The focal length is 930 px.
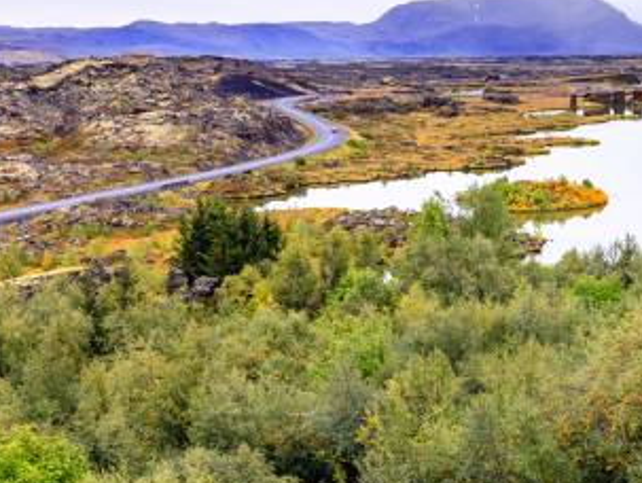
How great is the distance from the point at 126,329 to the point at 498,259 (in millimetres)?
24014

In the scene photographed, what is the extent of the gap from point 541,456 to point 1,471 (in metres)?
15.4

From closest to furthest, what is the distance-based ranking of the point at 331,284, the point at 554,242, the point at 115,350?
the point at 115,350 → the point at 331,284 → the point at 554,242

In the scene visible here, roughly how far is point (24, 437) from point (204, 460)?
5679 mm

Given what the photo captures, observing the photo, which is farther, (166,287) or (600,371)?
(166,287)

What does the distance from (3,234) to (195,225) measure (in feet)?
74.5

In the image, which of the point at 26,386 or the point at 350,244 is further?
the point at 350,244

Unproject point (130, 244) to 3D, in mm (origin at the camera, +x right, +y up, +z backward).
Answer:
(-15155, -331, -75791)

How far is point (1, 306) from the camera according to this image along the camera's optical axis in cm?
5007

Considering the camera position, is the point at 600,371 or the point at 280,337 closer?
the point at 600,371

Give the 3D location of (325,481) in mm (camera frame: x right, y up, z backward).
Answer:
(163, -9049, -34589)

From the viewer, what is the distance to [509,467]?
27776 mm

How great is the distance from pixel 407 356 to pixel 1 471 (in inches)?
697

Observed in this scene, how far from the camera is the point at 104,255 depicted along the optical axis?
70.1 meters

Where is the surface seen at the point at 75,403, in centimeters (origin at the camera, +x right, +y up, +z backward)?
(-1062, -707, -4093)

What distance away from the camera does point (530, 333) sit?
40.5 m

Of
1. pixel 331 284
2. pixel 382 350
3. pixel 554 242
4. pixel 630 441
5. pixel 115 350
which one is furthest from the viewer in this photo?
pixel 554 242

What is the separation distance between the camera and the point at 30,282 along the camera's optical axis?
58989 millimetres

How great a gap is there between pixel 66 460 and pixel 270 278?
31.3m

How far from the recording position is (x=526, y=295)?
43122 mm

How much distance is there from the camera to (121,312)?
52135mm

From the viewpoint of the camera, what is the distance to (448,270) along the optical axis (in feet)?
173

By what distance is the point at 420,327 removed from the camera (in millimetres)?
41349
